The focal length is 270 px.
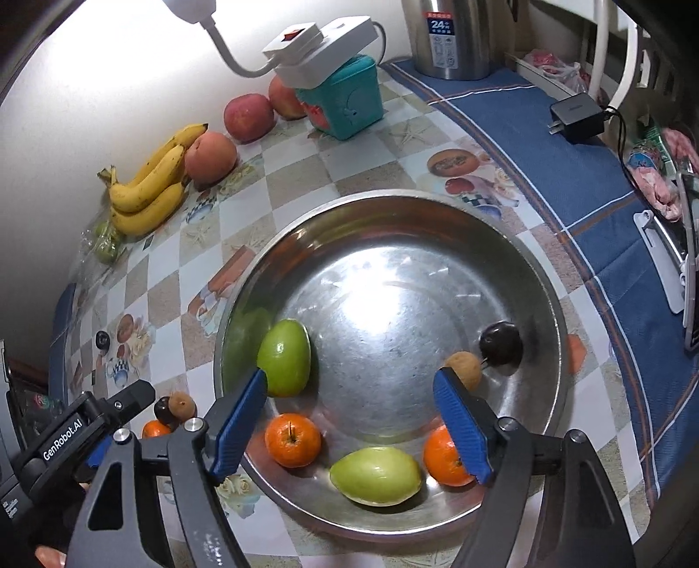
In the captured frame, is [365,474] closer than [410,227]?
Yes

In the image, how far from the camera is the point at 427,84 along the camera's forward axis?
279 mm

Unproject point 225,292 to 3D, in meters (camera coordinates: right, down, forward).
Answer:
(-0.118, -0.008, 0.238)

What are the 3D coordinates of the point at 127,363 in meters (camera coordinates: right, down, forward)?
(-0.286, 0.081, 0.253)

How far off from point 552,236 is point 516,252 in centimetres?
6.8

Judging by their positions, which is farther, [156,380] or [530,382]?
[156,380]

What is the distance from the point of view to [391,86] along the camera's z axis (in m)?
0.293

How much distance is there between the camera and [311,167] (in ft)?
0.860

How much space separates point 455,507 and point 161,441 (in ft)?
0.502

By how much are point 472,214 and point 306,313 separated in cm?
14.3

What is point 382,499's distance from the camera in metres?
0.121

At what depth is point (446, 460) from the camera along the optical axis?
0.392 ft

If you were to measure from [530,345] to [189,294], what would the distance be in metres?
0.310

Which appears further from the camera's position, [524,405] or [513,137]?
[513,137]

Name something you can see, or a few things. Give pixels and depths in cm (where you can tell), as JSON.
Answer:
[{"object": "longan", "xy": [465, 368], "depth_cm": 14.1}, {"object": "plum", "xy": [502, 344], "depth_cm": 14.4}, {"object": "steel bowl", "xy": [541, 280], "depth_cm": 13.5}, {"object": "charger", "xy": [578, 116]}, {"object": "teal box", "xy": [350, 101], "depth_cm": 22.3}, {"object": "kettle", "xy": [453, 35]}]

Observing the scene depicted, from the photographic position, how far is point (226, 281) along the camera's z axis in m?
0.242

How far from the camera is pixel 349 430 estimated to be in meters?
0.170

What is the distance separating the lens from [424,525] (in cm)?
10.9
